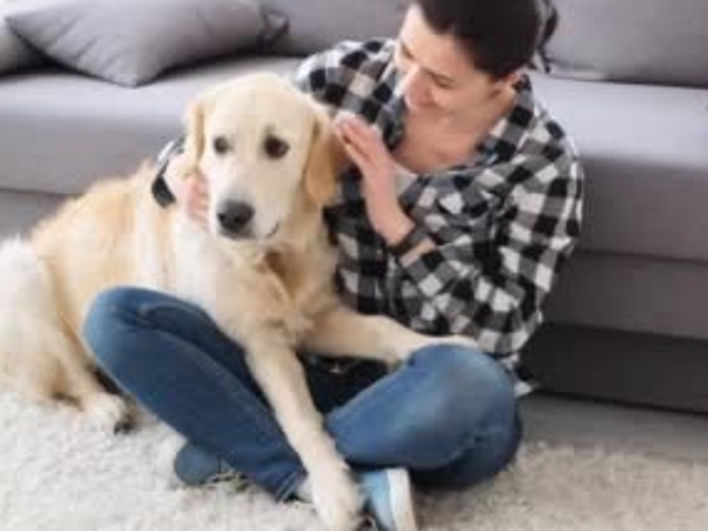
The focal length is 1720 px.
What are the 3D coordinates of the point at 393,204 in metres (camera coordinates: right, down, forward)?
(0.06, -0.09, 2.40)

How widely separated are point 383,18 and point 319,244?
1077 millimetres

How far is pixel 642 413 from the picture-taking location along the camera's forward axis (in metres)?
2.93

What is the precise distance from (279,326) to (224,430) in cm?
17

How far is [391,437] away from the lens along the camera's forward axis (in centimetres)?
235

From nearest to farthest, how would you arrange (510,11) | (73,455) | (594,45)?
(510,11) → (73,455) → (594,45)

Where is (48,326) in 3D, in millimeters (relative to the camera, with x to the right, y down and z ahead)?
(-500, 99, 2824)

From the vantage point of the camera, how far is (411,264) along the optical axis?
2426 mm

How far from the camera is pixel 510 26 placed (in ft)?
7.42

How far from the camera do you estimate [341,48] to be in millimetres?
2598

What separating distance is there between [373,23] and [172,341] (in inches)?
49.1

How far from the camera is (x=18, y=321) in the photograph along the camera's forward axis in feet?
9.25

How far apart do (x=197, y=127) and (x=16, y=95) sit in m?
0.85

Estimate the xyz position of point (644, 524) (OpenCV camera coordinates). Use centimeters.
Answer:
(41, 36, 242)

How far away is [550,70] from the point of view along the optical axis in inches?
133

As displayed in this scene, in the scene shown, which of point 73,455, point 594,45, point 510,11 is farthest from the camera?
point 594,45

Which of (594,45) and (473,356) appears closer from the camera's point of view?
(473,356)

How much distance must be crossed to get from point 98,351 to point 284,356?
27 cm

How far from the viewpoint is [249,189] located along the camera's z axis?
2.32m

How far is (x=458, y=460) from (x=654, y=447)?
0.49m

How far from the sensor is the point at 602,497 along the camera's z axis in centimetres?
252

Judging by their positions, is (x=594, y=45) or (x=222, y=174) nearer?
(x=222, y=174)

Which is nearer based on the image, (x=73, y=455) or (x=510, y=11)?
(x=510, y=11)
